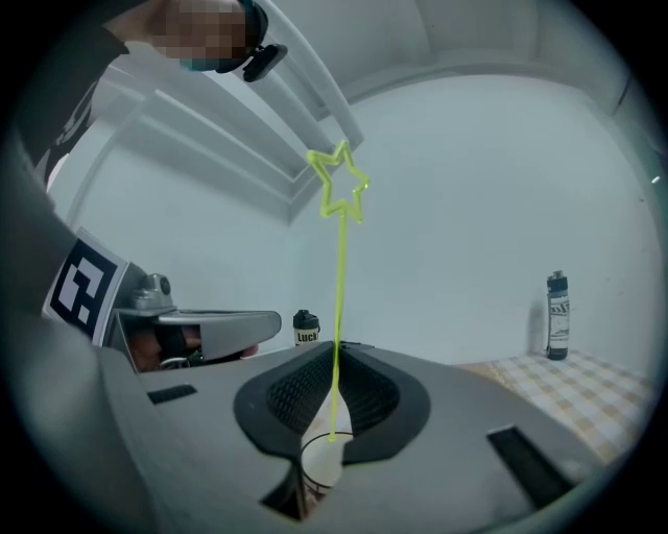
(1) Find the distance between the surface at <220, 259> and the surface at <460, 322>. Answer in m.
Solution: 0.946 m
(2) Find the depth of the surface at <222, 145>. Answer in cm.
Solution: 59.5 cm
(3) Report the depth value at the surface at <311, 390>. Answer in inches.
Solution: 2.9 in
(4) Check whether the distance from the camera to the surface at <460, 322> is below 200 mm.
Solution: no
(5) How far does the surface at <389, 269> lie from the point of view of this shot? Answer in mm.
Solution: 591 mm
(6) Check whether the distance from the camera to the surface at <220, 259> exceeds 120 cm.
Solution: no
